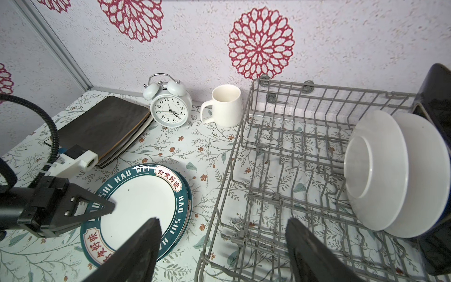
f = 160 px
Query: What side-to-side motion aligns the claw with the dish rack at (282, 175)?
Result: right: 13.6 cm
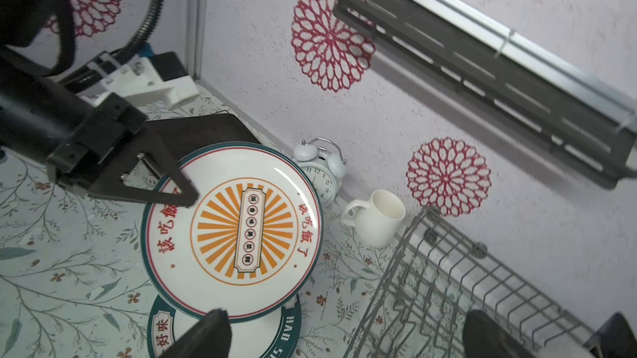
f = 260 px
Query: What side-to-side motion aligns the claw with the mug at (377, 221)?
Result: right: 5.7 cm
